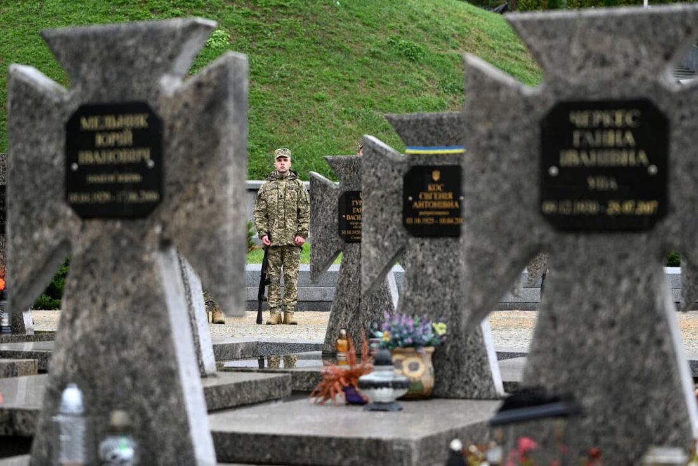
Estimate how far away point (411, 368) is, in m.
13.00
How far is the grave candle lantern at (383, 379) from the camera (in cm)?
1172.2
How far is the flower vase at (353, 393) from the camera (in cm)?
1234.8
